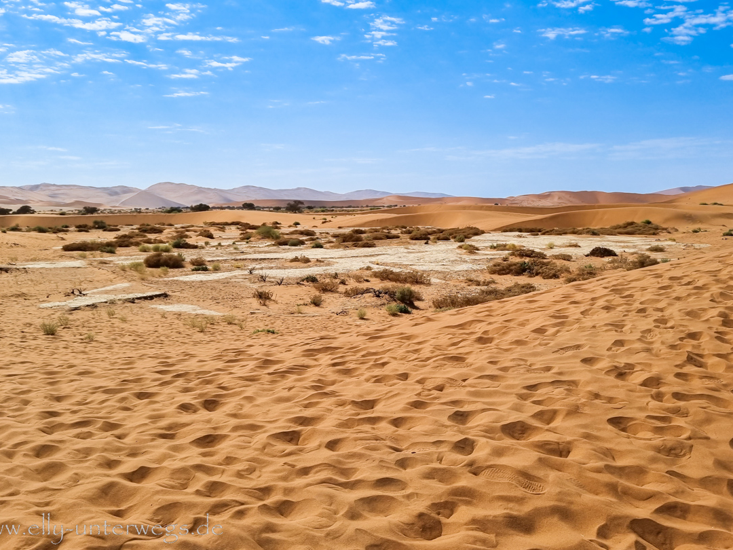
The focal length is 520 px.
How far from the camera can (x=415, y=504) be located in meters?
3.40

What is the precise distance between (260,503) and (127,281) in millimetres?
15406

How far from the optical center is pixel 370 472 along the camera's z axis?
3.85 metres

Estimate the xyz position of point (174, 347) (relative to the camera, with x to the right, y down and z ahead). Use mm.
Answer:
(-3240, 1232, 8844)

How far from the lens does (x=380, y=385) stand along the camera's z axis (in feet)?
19.7

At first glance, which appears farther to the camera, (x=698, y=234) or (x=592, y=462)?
(x=698, y=234)

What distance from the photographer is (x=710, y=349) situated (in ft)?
18.5

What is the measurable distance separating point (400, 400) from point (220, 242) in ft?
97.0

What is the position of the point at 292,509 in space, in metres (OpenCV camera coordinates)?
(-0.49, 1.53, 3.42)

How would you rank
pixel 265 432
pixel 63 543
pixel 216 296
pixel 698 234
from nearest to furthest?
pixel 63 543, pixel 265 432, pixel 216 296, pixel 698 234

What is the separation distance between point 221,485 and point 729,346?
17.6 feet

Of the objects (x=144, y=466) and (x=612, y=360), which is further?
(x=612, y=360)

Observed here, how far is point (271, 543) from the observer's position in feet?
9.91

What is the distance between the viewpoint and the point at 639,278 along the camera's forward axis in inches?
372

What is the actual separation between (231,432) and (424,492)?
2100 mm

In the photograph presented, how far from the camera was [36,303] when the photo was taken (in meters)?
13.1

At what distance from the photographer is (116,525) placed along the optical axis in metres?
3.19

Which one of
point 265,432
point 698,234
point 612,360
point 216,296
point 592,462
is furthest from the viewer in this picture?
point 698,234

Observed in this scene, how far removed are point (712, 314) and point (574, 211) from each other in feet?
128

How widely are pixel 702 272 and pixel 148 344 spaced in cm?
971

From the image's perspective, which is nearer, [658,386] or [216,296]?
[658,386]

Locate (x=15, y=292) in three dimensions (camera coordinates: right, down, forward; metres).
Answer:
(-9.67, 0.48, 14.43)

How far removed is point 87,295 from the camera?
14229 millimetres
